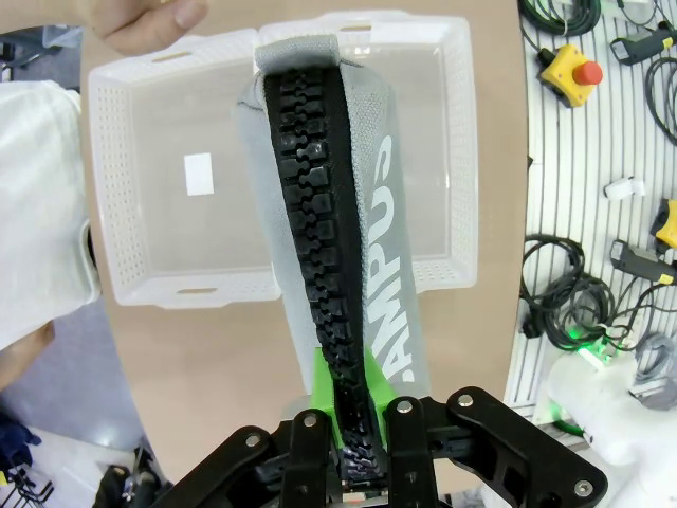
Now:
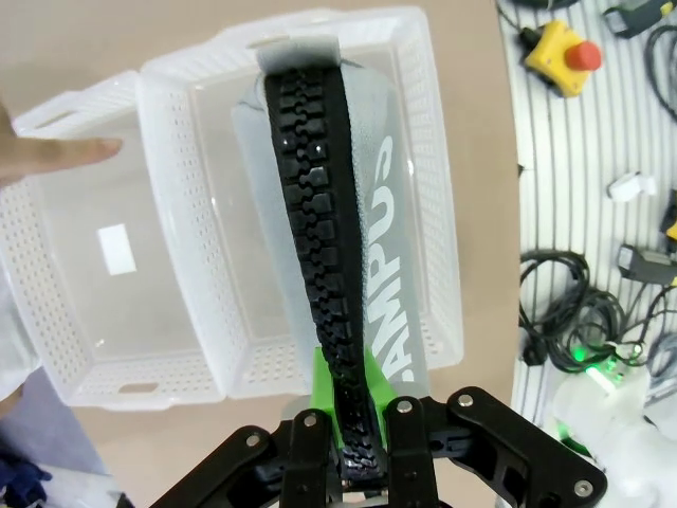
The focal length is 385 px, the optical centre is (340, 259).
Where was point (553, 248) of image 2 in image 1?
[554, 233]
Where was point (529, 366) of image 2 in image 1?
[528, 338]
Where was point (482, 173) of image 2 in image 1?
[499, 148]
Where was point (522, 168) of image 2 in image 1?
[531, 161]
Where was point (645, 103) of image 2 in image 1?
[642, 119]
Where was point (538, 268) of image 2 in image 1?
[540, 249]
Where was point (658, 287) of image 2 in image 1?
[647, 282]
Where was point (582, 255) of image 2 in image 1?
[579, 243]
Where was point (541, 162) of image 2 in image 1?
[548, 159]
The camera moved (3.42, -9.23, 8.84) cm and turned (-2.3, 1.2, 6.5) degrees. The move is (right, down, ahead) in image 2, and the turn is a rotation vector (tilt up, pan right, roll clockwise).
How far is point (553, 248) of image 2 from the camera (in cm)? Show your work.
In image 1: (554, 233)
Lens distortion: too large to triangulate
Depth: about 50.4 cm
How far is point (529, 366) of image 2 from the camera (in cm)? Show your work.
In image 1: (528, 338)
Lens distortion: too large to triangulate
Depth: about 56.4 cm
